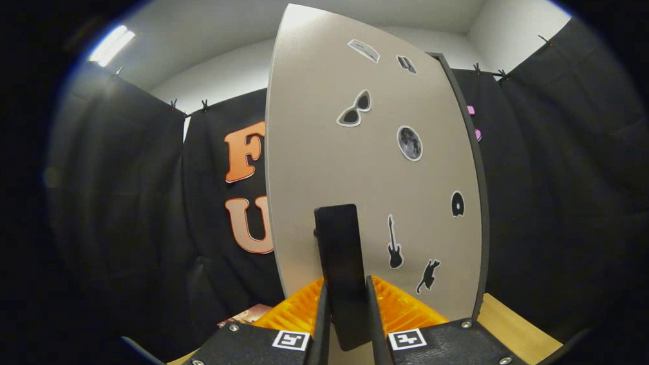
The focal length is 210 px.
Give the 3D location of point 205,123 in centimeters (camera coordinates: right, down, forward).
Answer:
(-70.6, -39.0, 104.6)

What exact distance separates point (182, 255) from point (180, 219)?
20.5cm

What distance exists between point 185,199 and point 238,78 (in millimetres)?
999

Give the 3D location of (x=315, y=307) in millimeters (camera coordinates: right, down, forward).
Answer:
(-8, 78, 96)

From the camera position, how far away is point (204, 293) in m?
0.781

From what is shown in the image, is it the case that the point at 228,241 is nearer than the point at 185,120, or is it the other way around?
the point at 228,241

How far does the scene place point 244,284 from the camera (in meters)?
0.863

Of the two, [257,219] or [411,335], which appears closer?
[411,335]

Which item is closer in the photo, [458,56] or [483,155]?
[483,155]

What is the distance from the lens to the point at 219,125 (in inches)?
39.89

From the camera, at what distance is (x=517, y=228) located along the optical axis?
2.237 feet

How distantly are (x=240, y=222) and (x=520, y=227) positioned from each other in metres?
1.353

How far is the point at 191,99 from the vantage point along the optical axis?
4.420 feet

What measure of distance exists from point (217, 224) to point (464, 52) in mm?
2050

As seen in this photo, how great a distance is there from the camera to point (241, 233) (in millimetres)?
877

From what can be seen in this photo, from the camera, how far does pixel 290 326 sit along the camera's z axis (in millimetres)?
76

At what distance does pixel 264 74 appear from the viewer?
1.198 m

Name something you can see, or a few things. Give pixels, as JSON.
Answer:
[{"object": "pale grey shoe cabinet door", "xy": [371, 169]}, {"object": "light wooden floor", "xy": [517, 329]}]
